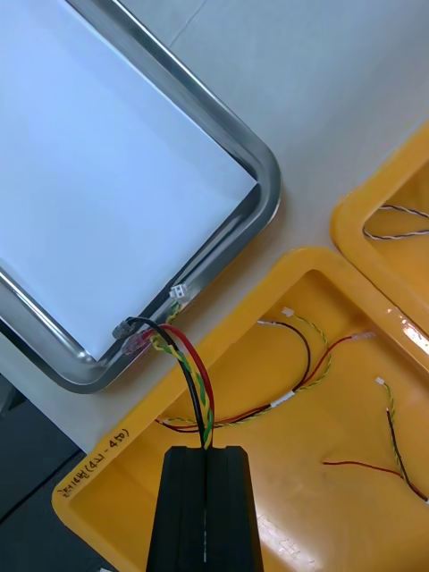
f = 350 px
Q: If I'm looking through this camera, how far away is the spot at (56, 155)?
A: 28.9 cm
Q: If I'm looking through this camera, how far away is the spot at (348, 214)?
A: 20.5 cm
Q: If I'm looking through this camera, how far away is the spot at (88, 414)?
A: 34.8 cm
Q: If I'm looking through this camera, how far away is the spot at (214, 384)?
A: 31.4 cm
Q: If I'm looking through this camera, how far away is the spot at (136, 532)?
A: 31.6 cm
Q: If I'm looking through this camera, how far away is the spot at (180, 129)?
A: 27.0 cm
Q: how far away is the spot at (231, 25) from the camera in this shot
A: 25.3 cm
